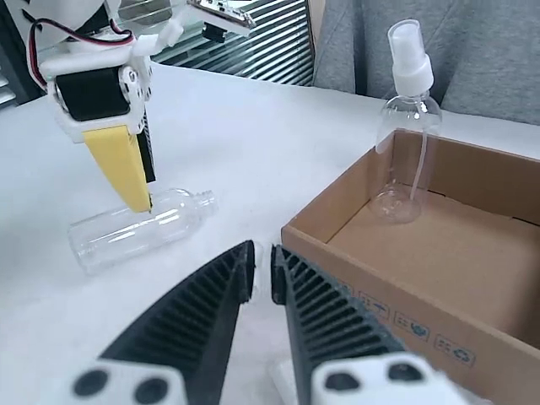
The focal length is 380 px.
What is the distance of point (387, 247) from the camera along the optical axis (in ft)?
0.954

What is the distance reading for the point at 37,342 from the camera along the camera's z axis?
0.810 feet

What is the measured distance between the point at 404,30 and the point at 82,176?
34.0cm

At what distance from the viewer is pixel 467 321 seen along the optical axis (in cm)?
17.5

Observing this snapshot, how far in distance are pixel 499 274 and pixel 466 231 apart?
1.67 inches

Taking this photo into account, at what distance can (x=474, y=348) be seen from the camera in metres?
0.181

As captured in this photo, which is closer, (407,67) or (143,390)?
(143,390)

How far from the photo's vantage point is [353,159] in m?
0.390

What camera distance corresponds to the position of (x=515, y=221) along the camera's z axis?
0.297 metres

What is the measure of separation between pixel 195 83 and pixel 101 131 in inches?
15.21

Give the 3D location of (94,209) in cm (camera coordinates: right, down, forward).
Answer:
(-17.2, 0.6, 35.7)

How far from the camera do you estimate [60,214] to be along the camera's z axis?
35.2cm

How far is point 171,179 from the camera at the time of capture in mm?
376

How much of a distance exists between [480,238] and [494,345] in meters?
0.135

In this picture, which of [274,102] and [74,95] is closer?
[74,95]

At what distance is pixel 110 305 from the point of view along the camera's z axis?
26.6 cm

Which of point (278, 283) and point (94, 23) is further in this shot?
point (94, 23)

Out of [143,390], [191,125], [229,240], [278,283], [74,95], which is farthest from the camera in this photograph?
[191,125]

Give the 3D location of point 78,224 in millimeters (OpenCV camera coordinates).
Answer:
(-171, 19, 327)

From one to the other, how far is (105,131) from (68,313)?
0.447ft

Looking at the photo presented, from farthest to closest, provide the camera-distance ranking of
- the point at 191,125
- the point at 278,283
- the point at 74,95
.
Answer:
the point at 191,125, the point at 74,95, the point at 278,283

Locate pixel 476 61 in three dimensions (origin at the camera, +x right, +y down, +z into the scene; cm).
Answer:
(21.4, -15.3, 41.3)

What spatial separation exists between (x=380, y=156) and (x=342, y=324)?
0.228 metres
